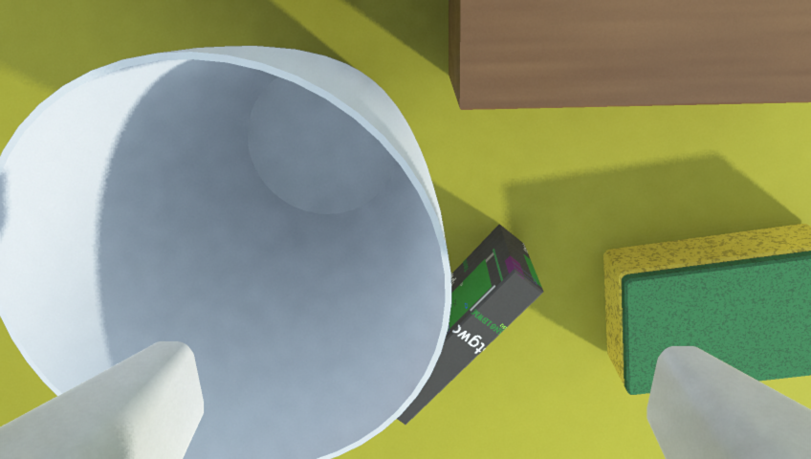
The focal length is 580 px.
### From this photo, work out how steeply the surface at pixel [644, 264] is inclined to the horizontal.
88°

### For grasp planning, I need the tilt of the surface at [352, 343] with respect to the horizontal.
85°

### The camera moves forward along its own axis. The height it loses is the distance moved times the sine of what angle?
68°

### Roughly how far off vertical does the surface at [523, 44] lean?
90°

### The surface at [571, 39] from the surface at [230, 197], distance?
137 mm

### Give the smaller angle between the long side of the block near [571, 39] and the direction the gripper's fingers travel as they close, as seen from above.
1°

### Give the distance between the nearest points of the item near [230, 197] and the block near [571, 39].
15 mm

